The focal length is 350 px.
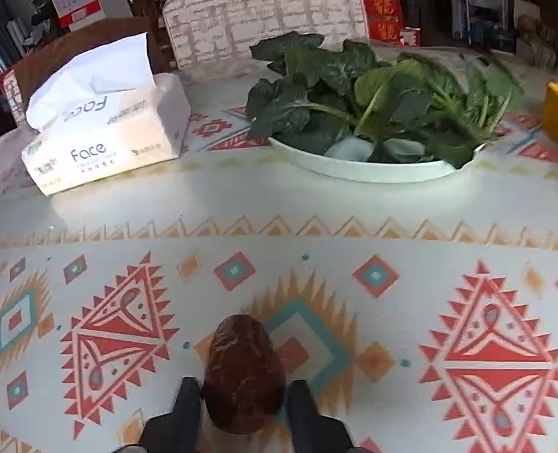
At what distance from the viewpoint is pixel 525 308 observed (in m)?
0.135

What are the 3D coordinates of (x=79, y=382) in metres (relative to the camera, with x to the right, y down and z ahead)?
(-0.099, 0.075, 0.141)

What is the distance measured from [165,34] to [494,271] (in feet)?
2.595

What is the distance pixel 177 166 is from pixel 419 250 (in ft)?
0.622

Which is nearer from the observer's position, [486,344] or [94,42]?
[486,344]

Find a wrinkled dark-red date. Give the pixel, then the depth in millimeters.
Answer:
(243, 377), 107 millimeters

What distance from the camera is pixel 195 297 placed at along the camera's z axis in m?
0.170

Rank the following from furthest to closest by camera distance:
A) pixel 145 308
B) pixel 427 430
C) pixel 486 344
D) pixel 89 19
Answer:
pixel 89 19
pixel 145 308
pixel 486 344
pixel 427 430

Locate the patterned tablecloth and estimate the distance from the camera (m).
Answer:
(388,223), 0.187 m

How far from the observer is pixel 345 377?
0.129 m

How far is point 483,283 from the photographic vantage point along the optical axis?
0.150 m

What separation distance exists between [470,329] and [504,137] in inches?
7.54

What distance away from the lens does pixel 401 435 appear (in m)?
0.107

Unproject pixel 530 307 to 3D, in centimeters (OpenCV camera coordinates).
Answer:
(12.4, 3.1, 13.5)

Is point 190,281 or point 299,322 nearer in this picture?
point 299,322

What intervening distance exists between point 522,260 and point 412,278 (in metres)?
0.069

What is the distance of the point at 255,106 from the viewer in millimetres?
271

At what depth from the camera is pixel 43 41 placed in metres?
2.044

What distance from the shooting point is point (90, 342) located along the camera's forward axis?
0.518ft
